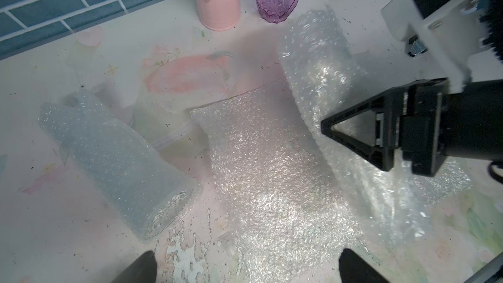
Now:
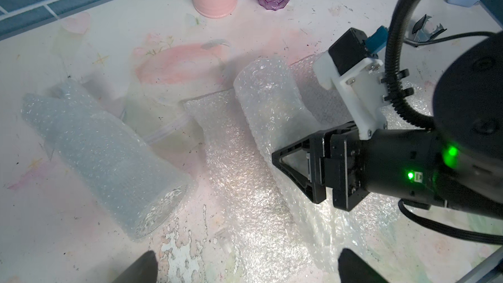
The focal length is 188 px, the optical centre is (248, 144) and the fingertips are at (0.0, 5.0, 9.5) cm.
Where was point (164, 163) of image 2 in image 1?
[171, 167]
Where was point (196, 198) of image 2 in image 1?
[201, 202]
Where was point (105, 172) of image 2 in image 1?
[116, 176]
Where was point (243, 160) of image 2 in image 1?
[246, 165]
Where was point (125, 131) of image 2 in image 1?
[135, 137]
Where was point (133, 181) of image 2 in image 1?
[142, 184]
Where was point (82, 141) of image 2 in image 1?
[95, 146]
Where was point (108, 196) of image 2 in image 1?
[119, 198]
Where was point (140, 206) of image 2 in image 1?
[148, 208]
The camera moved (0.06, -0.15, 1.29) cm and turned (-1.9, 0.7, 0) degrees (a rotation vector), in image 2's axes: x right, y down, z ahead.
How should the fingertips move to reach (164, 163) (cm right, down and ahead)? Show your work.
Same point in image 1: (171, 167)
Lens distortion: small
Corrected for the turn = (171, 167) rotated by (1.9, -0.7, 0) degrees = (169, 161)
Disparity in x = 169 - 164 = 5 px, too small to triangulate
Estimated depth: about 24.5 cm
Right of the camera: about -10.8 cm
Down from the camera: about 2.2 cm
Offset = (right, down, depth) - fingertips = (-10.8, 2.2, 24.5) - (0.0, 5.0, 9.5) = (-10.8, -2.8, 15.0) cm
Would the fingertips close on that exact spot? no
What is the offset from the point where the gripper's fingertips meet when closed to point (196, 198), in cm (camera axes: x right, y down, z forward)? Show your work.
Same point in image 1: (201, 202)
Lens distortion: small
Corrected for the turn = (201, 202) rotated by (1.9, -0.7, 0) degrees = (199, 195)
Disparity in x = 199 - 196 = 3 px, too small to triangulate
Estimated depth: about 29.9 cm
Right of the camera: about -8.1 cm
Down from the camera: about 8.0 cm
Offset = (right, down, depth) - fingertips = (-8.1, 8.0, 29.9) - (0.0, 5.0, 9.5) = (-8.1, 3.0, 20.4) cm
Would the fingertips close on that exact spot? no
